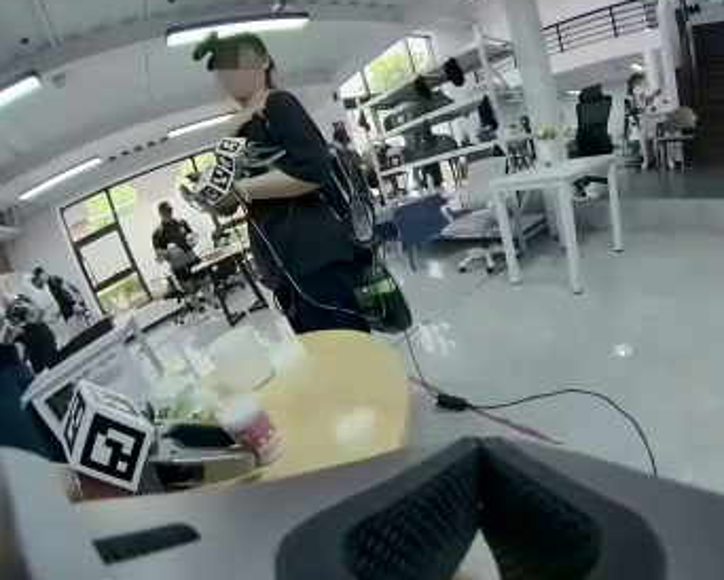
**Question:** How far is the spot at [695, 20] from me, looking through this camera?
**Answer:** 2.33 m

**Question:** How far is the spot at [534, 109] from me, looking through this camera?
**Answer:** 2.25 m

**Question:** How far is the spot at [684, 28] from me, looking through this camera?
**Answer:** 2.44 m

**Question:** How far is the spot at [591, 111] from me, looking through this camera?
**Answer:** 2.40 m

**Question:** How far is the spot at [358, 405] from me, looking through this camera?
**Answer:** 0.42 m

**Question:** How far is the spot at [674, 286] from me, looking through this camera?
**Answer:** 1.24 m

